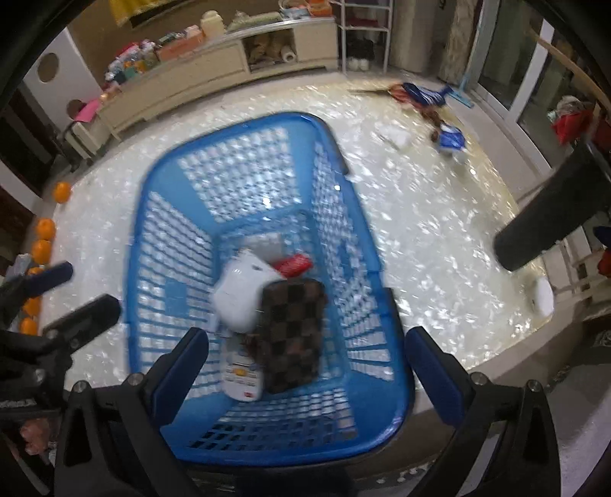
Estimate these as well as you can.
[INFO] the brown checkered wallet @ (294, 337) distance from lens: 197 millimeters
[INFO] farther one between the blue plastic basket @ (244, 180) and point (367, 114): point (367, 114)
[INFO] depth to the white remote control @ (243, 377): 228 millimeters
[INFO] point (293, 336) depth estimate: 197 millimeters
